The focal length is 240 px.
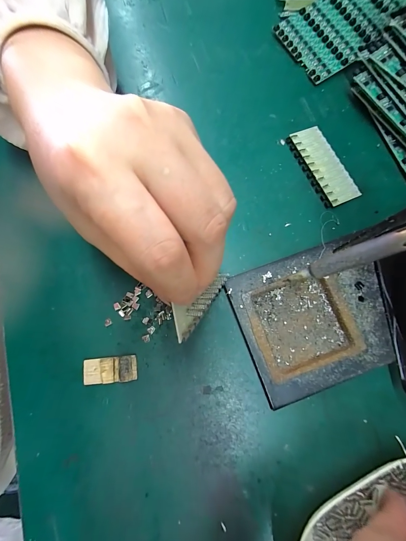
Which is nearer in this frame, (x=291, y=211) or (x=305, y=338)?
(x=305, y=338)

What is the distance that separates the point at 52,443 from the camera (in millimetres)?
175

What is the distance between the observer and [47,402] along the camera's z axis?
180mm

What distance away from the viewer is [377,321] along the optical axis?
0.187m

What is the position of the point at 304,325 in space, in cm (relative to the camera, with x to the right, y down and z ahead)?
(8.2, 4.4, 19.4)

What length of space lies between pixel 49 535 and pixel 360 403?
0.782ft

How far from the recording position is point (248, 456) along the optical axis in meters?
0.177

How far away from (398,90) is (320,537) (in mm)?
352

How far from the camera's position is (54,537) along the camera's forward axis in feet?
0.537

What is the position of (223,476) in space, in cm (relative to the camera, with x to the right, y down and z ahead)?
(1.5, 14.8, 17.4)

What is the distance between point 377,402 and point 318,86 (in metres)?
0.294

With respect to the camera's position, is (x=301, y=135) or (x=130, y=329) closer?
(x=130, y=329)

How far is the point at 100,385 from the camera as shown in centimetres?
18.6

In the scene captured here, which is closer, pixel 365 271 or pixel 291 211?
pixel 365 271

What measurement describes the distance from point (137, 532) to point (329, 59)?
1.425 ft

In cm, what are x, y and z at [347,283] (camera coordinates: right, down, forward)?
(11.5, 1.0, 19.3)

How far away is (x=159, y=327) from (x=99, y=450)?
9.6 centimetres

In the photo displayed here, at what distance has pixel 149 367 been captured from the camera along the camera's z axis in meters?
0.189

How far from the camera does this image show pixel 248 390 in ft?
0.612

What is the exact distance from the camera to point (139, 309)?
196mm

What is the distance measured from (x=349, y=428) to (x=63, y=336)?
230 millimetres
